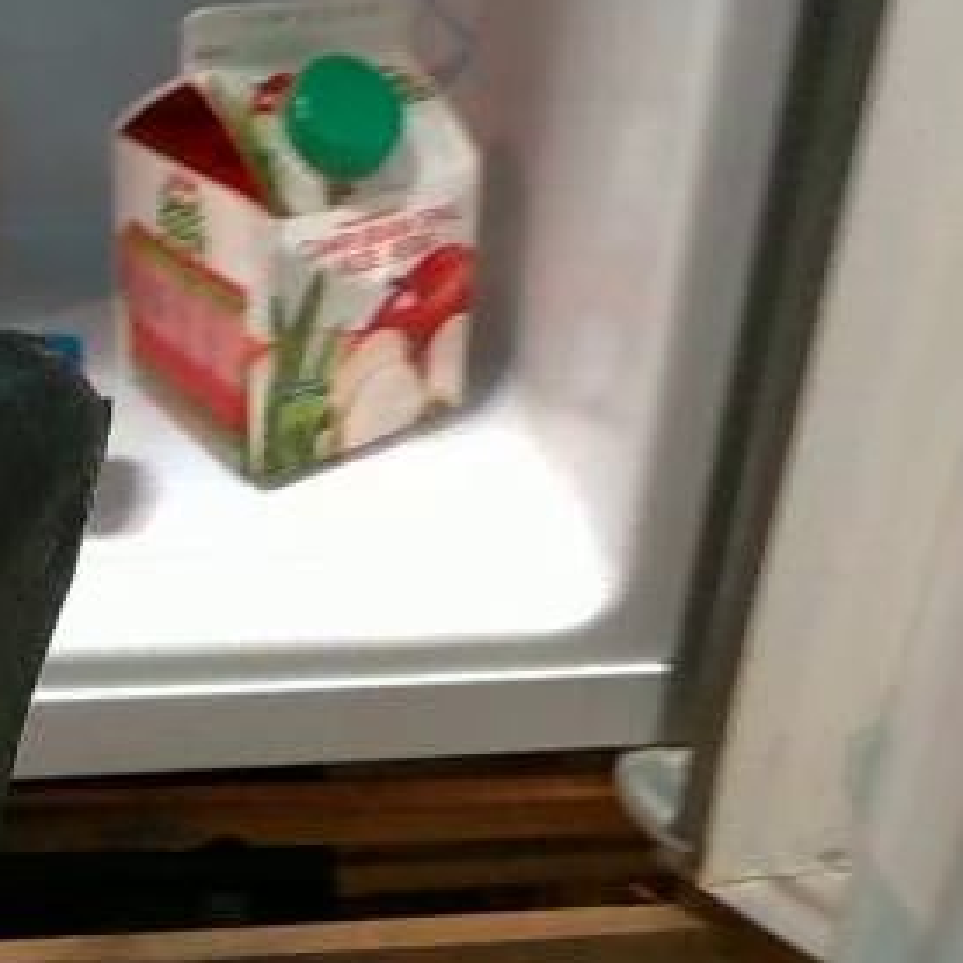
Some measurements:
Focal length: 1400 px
Q1. Would someone be mistaken to describe the juice carton @ (300, 182) as bigger than the round green screw cap @ (345, 112)?
1) yes
2) no
A1. 2) no

Q2. A slot cut to match the width of the juice carton @ (300, 182) is used for the round green screw cap @ (345, 112). Is the slot too narrow or too wide for it?
1) too wide
2) too narrow
A2. 1) too wide

